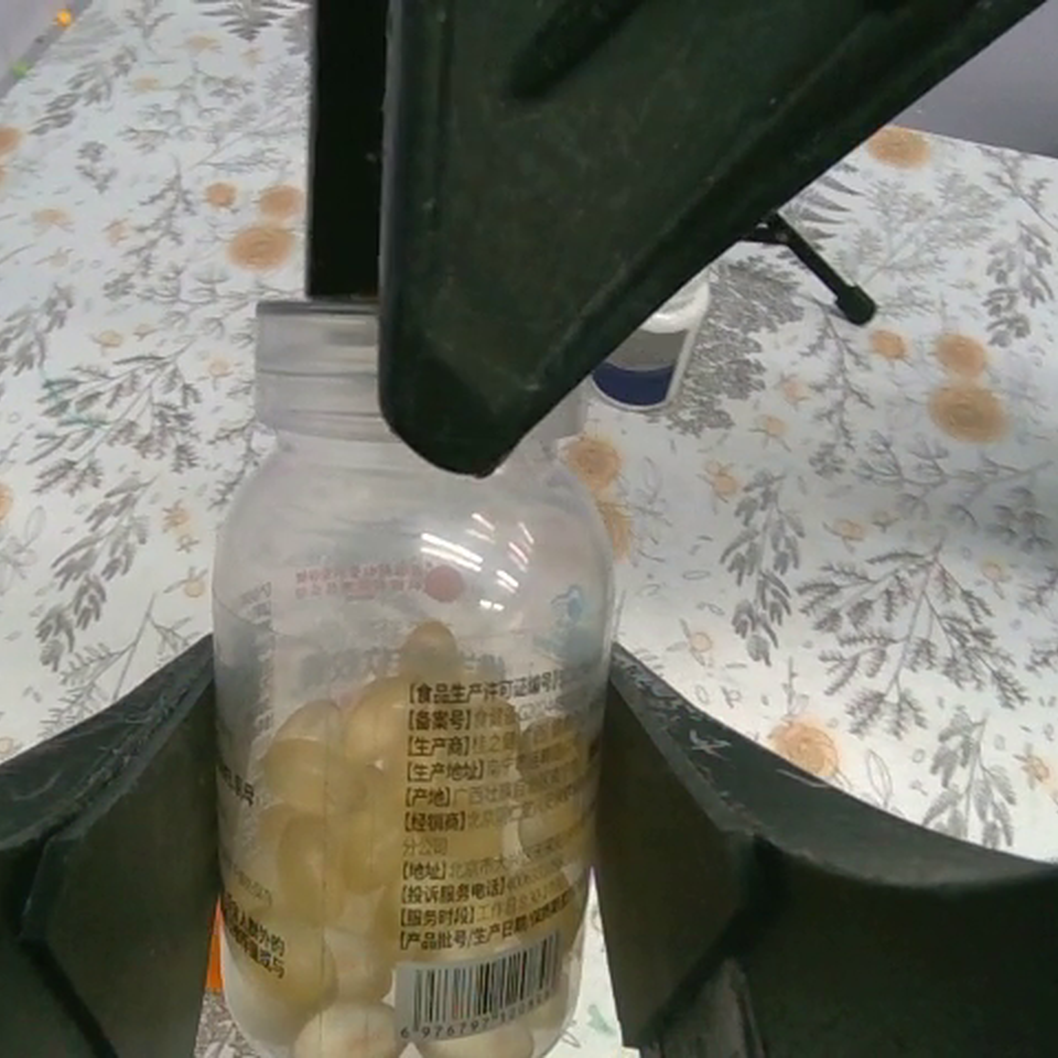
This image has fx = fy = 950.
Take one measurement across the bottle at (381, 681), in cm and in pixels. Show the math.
Physical span ≈ 4.7 cm
Edges: (217, 681), (605, 681)
Span in the image = 605 − 217 = 388 px
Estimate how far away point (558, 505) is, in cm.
11.1
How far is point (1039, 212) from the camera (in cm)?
57.5
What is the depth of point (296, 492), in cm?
10.6
